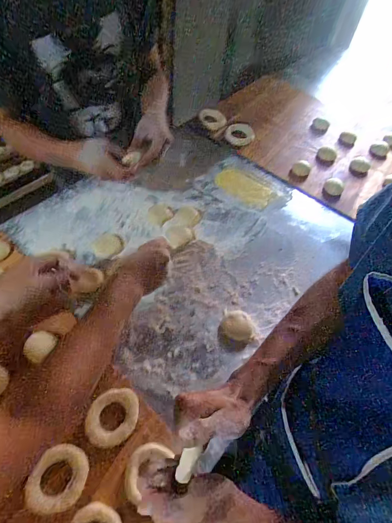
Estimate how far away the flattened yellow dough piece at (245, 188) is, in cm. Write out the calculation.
Endpoints: (218, 173), (269, 202)
True span ≈ 14.8 cm
Span in the image = √((269 - 218)² + (202 - 173)²) = 59 px
Focal length ≈ 320 px
Depth = focal length × true span / span in the image = 320 × 14.8 / 59 = 80.3 cm
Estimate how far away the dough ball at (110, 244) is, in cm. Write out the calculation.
Endpoints: (91, 246), (124, 246)
True span ≈ 6.6 cm
Span in the image = 124 - 91 = 33 px
Depth = focal length × true span / span in the image = 320 × 6.6 / 33 = 64.0 cm
